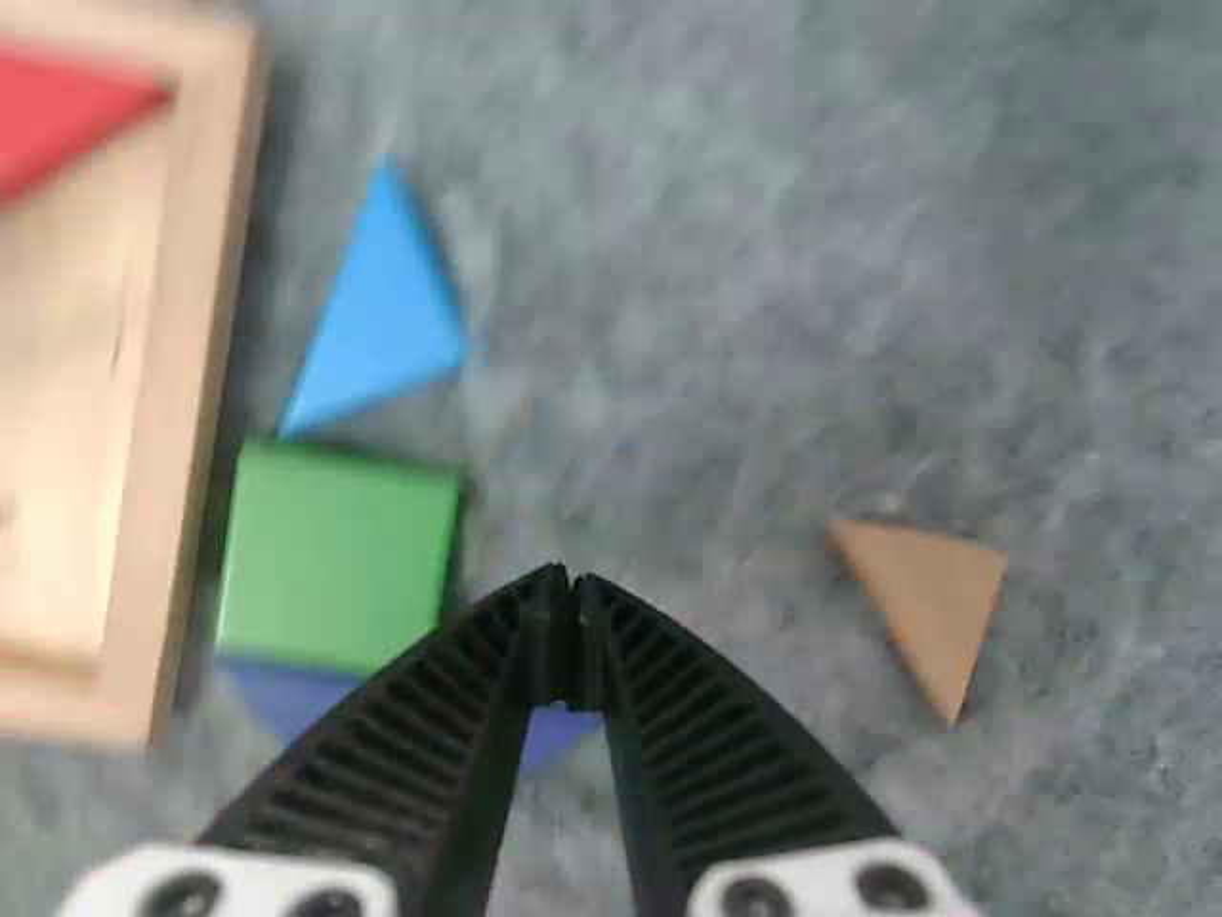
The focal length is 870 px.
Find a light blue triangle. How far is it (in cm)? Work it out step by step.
Pixel: (384, 316)
Edges: (330, 294), (464, 344)
Span in pixels = √((464 - 330)² + (344 - 294)²) = 143 px
Actual span ≈ 2.3 cm
Distance from the camera = focal length × actual span / span in pixels = 870 × 2.3 / 143 = 14.0 cm
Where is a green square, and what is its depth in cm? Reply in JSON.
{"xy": [335, 554], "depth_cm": 14.6}
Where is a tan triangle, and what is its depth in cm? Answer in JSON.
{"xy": [927, 598], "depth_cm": 15.9}
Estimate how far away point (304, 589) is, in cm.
14.6
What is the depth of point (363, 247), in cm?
13.9
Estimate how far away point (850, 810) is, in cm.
8.3
